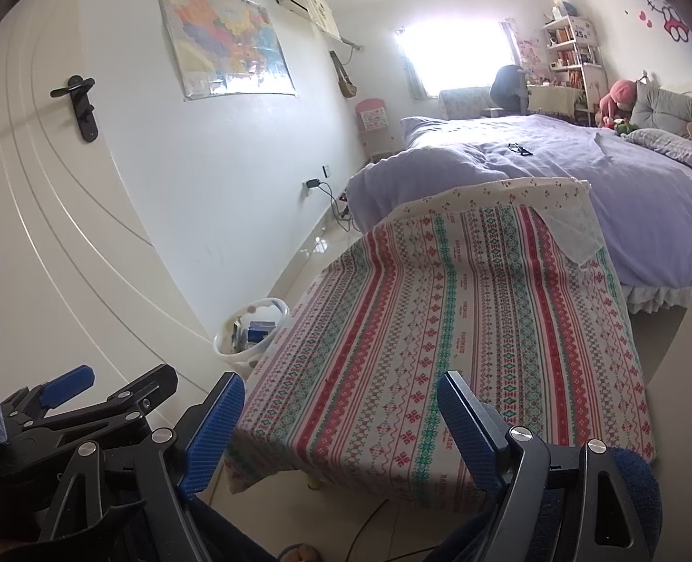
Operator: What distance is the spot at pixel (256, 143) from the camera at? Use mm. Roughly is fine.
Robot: 1103 millimeters
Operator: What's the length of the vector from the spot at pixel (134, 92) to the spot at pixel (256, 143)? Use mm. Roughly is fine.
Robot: 626 millimeters
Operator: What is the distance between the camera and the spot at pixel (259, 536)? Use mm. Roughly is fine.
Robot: 417 millimeters
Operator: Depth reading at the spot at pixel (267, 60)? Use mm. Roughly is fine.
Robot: 1184 millimeters
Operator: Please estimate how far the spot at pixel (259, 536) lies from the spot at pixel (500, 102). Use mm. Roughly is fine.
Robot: 2687 millimeters
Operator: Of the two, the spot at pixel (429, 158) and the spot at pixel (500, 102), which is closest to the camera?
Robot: the spot at pixel (429, 158)
